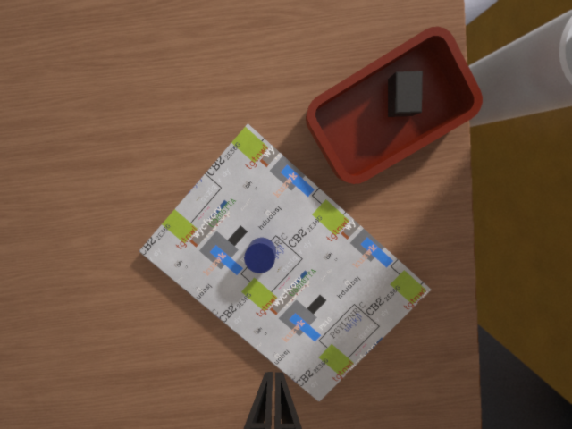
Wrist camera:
<question>I'd like to know the distance between the block near (405, 94) and the tray near (367, 107). Roughly is fine.</question>
<answer>4 cm</answer>
<question>How far does the cylinder near (260, 256) lie from the point of view of this shot? Roughly is fine.</question>
<answer>33 cm</answer>
<question>What distance is point (366, 24) from the camera at? Roughly is fine.</question>
<answer>33 cm</answer>
<question>Along the viewing direction, how far away is the book near (310, 278)? Roughly is fine.</question>
<answer>36 cm</answer>
<question>What's the camera's distance to the block near (405, 94)? Roughly is fine.</question>
<answer>31 cm</answer>
<question>From this vantage point, how far off is the tray near (367, 107)? Roughly is fine.</question>
<answer>34 cm</answer>
<question>how about point (132, 259), is it farther than 26 cm from the camera
Answer yes or no.</question>
<answer>Yes</answer>
<question>camera to point (429, 237) distance pls
Roughly is fine.</question>
<answer>36 cm</answer>
